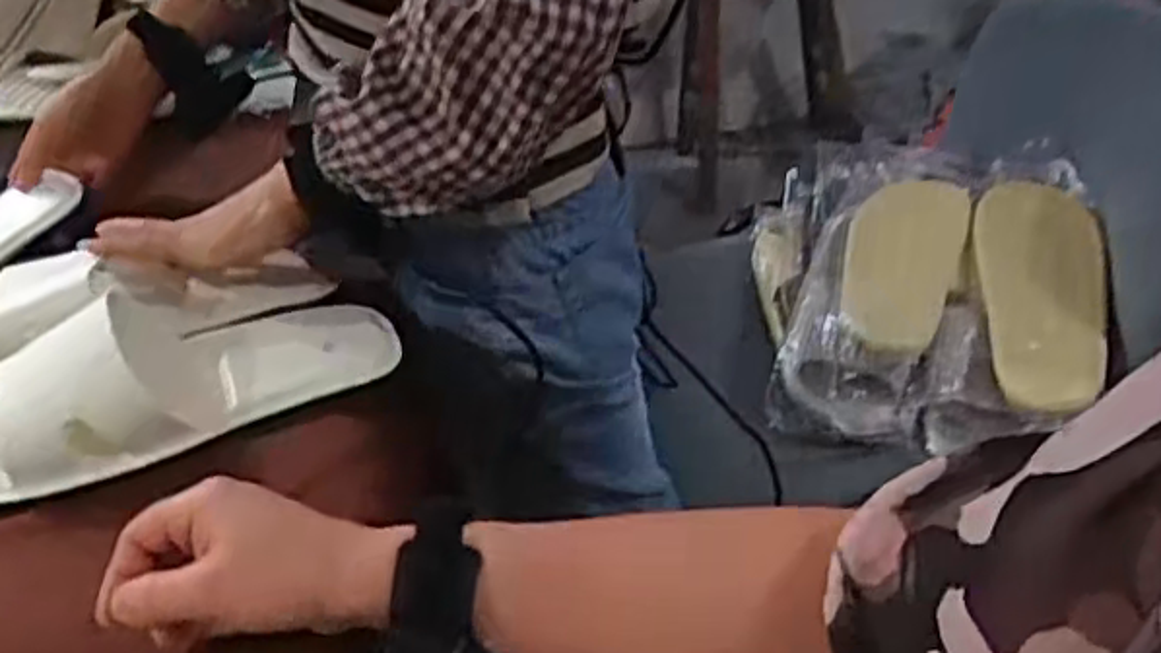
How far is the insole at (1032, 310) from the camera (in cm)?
101.1
